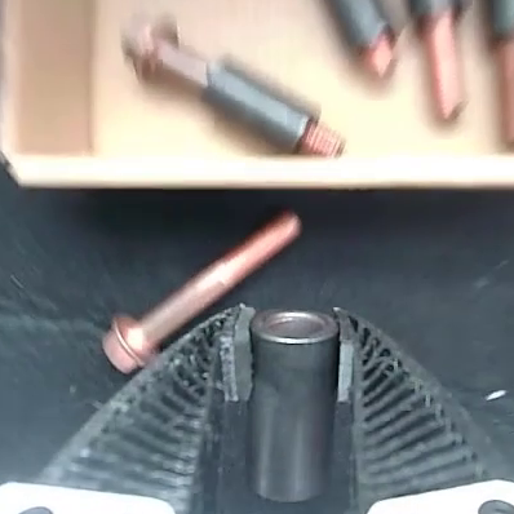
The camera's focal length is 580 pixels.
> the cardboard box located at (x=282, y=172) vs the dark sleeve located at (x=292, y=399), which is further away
cardboard box
